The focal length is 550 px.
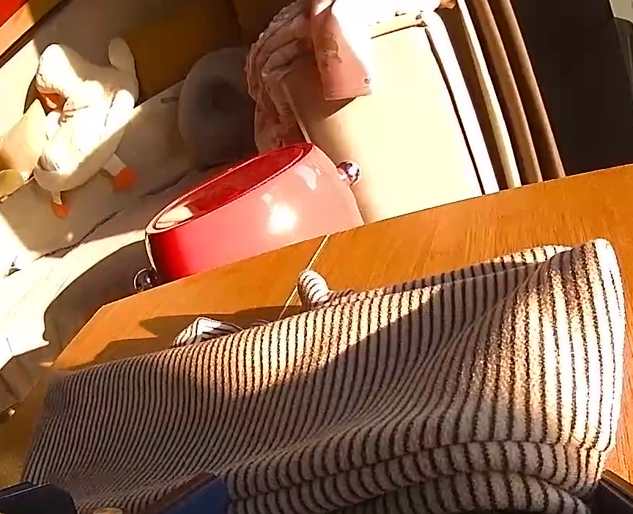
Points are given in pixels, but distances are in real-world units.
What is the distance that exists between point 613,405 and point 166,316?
365 millimetres

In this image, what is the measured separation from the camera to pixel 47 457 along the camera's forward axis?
22.8 cm

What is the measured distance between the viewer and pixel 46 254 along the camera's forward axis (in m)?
1.85

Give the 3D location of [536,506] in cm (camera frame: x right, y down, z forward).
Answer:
(4.6, 5.2, 10.1)

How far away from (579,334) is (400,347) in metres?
0.06

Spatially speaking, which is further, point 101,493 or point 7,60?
point 7,60

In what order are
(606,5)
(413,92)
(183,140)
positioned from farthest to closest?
1. (183,140)
2. (606,5)
3. (413,92)

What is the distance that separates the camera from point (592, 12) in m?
1.08

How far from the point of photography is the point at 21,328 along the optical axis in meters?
1.24

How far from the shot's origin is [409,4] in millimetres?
787

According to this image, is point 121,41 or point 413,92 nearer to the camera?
point 413,92

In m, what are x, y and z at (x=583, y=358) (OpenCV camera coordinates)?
(0.064, 0.023, 0.120)

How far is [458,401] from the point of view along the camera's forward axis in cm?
12.3

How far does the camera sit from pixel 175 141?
1.53m

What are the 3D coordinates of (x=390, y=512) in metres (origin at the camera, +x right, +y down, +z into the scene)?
(0.017, 0.061, 0.120)

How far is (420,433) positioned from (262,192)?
1.512 ft

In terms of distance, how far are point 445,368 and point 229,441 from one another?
0.271ft

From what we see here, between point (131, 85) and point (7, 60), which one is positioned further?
point (7, 60)

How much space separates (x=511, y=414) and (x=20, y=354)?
141.2 centimetres

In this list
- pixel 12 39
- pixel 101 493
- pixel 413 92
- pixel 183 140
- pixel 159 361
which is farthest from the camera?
pixel 12 39

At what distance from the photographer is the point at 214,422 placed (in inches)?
7.42

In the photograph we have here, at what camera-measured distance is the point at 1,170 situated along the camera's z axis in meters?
1.94

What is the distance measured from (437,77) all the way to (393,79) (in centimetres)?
6.4
